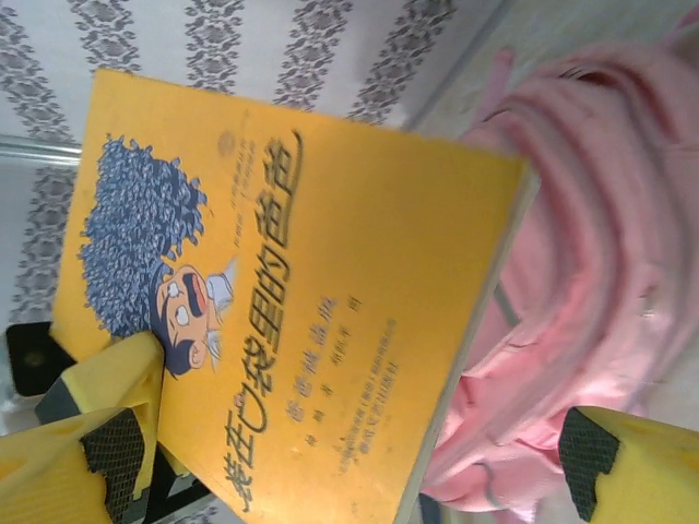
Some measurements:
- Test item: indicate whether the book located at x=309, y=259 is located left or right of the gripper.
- From what I can see, left.
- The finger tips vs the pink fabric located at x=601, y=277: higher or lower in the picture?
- The finger tips are lower in the picture.
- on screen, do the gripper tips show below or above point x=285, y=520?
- In the shot, the gripper tips are above point x=285, y=520.
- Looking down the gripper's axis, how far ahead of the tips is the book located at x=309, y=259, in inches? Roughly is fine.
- 2 inches ahead.
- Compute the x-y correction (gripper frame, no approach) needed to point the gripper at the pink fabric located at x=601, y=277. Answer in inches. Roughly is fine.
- Go 6 inches right and 2 inches down.
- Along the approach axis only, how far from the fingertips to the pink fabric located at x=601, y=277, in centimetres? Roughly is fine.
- 17 centimetres from the fingertips.
